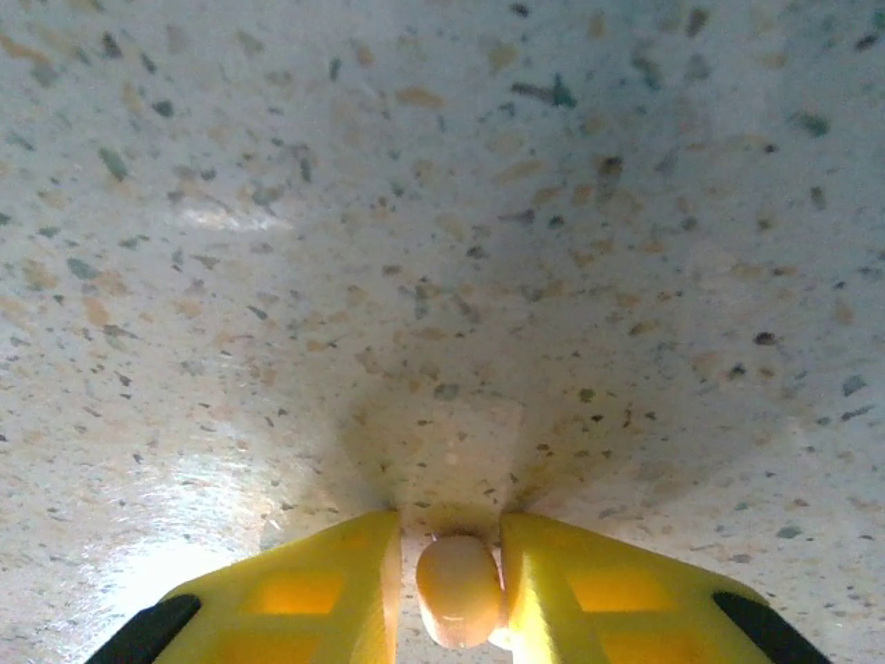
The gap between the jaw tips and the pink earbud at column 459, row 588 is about 0.9 cm.
